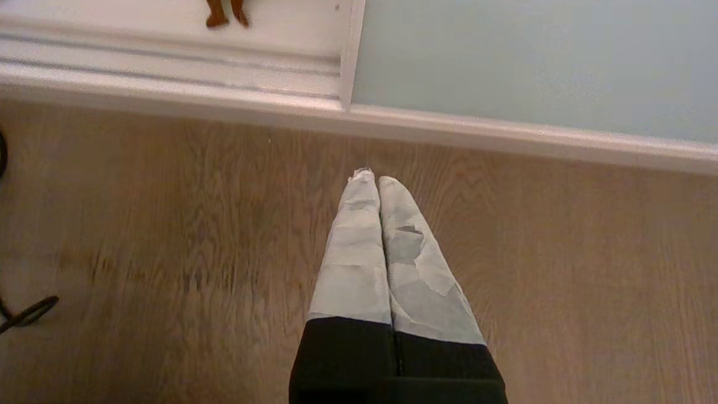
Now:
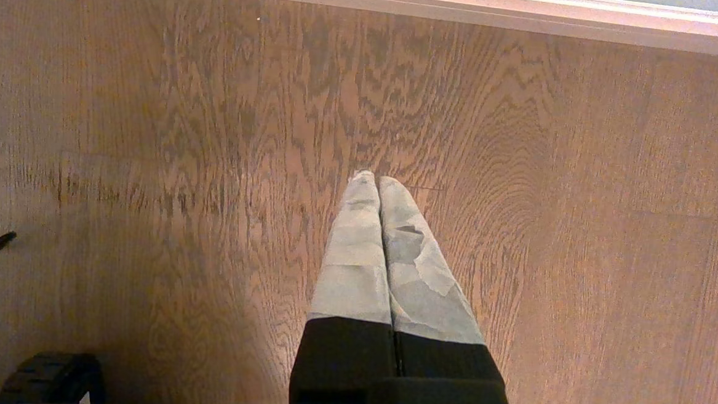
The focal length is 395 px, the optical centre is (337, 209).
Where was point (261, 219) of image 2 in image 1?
[264, 295]
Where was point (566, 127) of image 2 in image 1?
[509, 216]
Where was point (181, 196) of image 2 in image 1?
[198, 275]
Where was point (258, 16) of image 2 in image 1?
[269, 139]
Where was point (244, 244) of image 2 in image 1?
[248, 318]
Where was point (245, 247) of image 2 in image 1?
[250, 321]
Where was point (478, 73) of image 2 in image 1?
[435, 177]
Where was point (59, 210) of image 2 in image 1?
[91, 288]
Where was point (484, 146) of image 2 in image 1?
[446, 232]
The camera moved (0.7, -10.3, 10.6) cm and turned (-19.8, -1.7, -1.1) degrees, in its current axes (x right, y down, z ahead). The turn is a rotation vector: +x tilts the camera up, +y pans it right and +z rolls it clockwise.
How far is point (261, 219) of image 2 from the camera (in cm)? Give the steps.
Match in image 1: (264, 295)
Lens distortion: small
Corrected for the turn = (264, 295) rotated by (19.8, 1.7, 1.1) degrees = (277, 156)
Parallax in y = 156 - 219 = -63 px
Pixels from centre = 156 - 209 = -53 px
Depth = (focal length * move down - pixels from centre * move ahead) / parallax = (395 * (-10.3) - (-53) * 10.6) / (-63) = (-4068.5 - (-561.8)) / (-63) = -3506.7 / (-63) = 55.7 cm
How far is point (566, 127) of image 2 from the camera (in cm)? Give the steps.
Match in image 1: (509, 216)
Lens distortion: small
Corrected for the turn = (509, 216) rotated by (19.8, 1.7, 1.1) degrees = (534, 78)
Parallax in y = 78 - 127 = -49 px
Pixels from centre = 78 - 209 = -131 px
Depth = (focal length * move down - pixels from centre * move ahead) / parallax = (395 * (-10.3) - (-131) * 10.6) / (-49) = (-4068.5 - (-1388.6)) / (-49) = -2679.9 / (-49) = 54.7 cm
